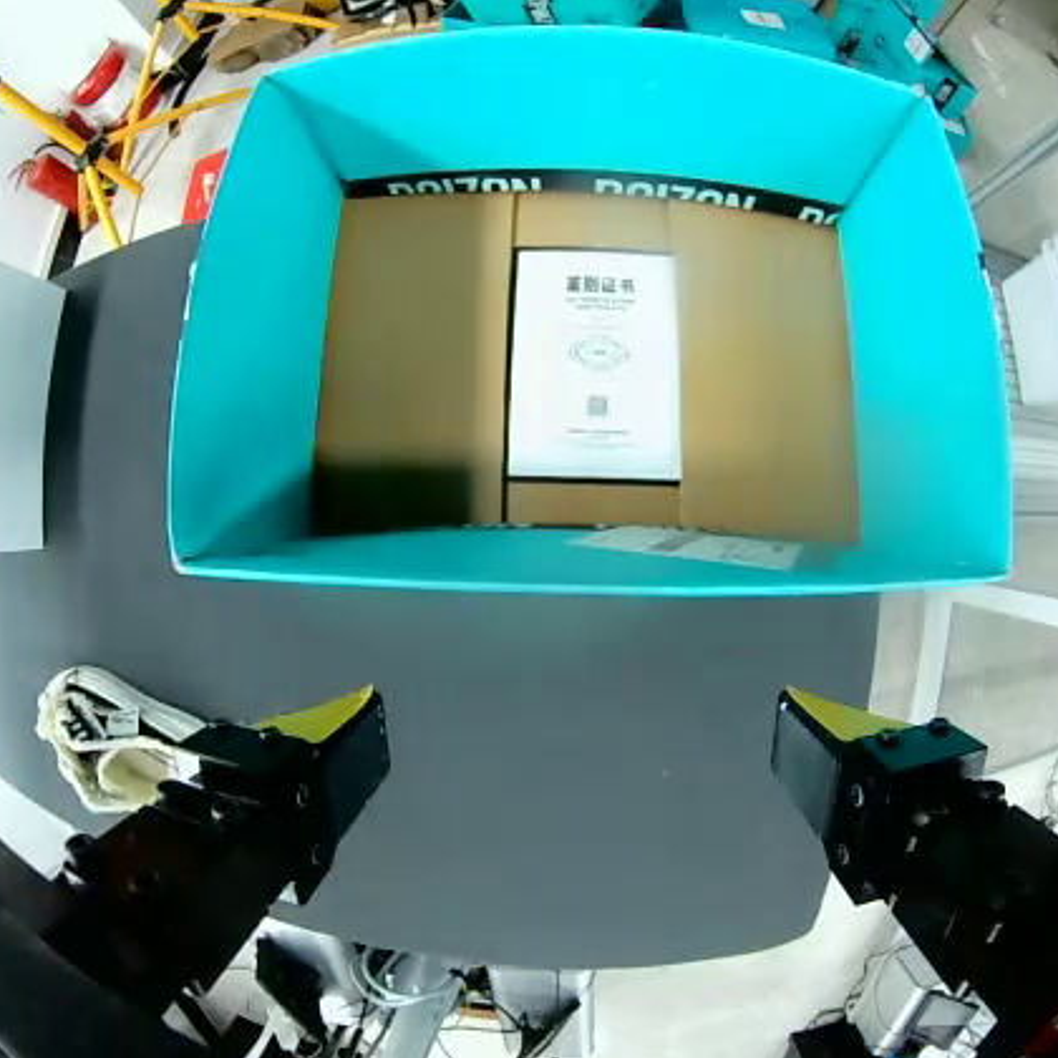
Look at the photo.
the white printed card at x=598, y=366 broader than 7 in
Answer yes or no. no
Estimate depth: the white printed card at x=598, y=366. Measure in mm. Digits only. 348
